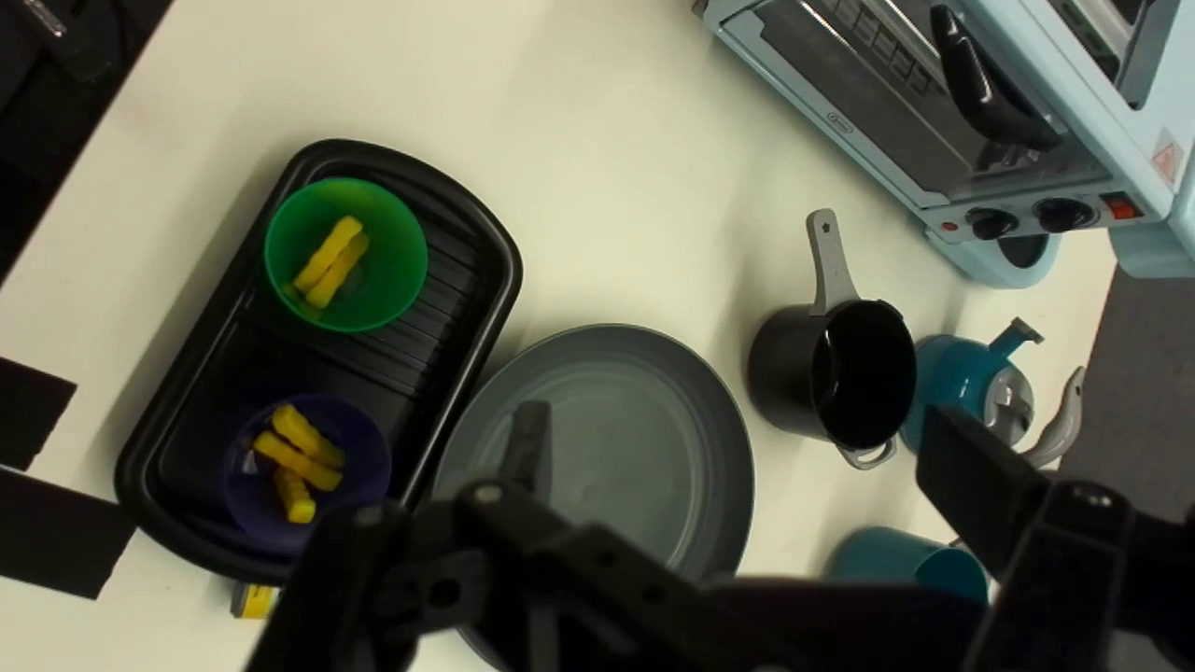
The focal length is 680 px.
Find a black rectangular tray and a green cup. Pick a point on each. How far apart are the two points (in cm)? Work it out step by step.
Black rectangular tray: pixel (259, 357), depth ≈ 39.9 cm
Green cup: pixel (384, 283), depth ≈ 39.2 cm
Difference across the image ≈ 8.6 cm
Depth difference = 39.9 − 39.2 = 0.7 cm
Distance = √(difference across the image² + depth difference²) = √(8.6² + 0.7²) = 8.6 cm
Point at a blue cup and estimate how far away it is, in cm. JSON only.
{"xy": [881, 556], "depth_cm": 58.8}
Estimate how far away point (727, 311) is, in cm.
55.5
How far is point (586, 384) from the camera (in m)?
0.492
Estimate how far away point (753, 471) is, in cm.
52.5
